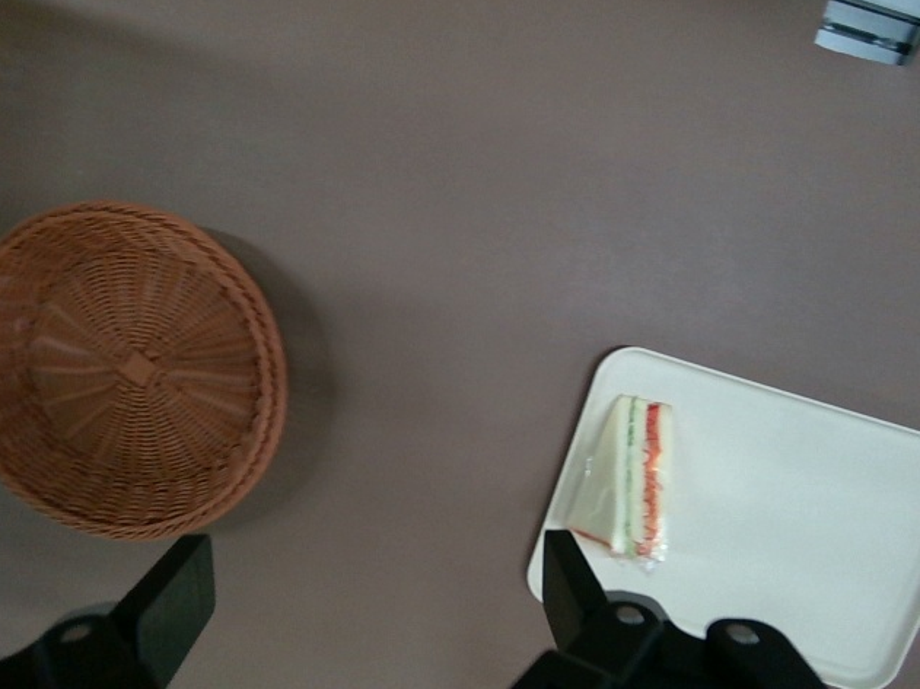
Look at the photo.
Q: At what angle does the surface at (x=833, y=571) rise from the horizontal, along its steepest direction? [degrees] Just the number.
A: 0
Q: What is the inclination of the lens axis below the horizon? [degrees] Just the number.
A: 82
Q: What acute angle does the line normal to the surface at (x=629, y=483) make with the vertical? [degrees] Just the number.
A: 49
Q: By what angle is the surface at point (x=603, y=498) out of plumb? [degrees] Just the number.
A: 6
